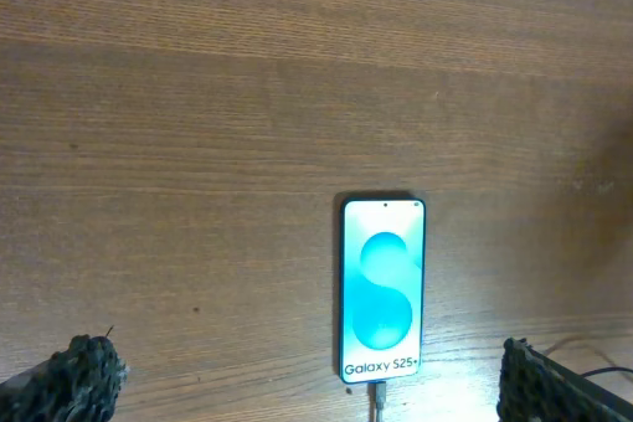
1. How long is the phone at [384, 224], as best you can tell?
15.5 cm
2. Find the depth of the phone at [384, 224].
33.7 cm
